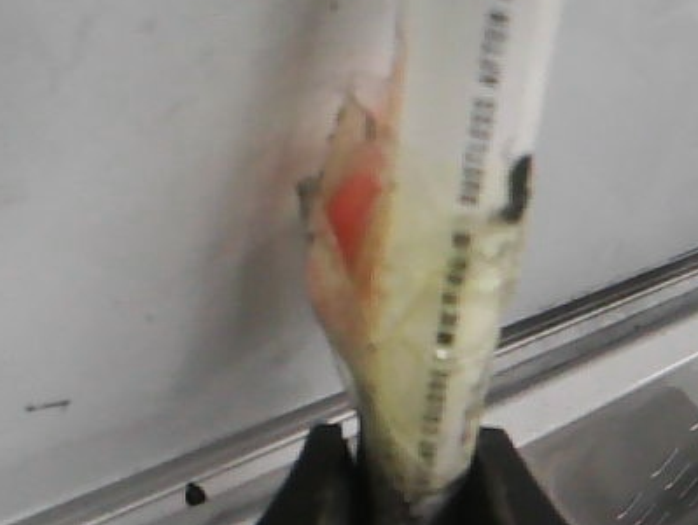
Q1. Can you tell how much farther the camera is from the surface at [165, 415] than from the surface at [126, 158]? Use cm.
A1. 3.7 centimetres

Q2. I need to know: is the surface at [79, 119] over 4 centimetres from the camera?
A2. yes

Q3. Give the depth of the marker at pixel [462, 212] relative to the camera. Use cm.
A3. 7.2 centimetres

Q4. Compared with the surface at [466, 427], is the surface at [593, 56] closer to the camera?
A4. no

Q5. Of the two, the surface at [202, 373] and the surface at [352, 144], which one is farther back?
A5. the surface at [202, 373]

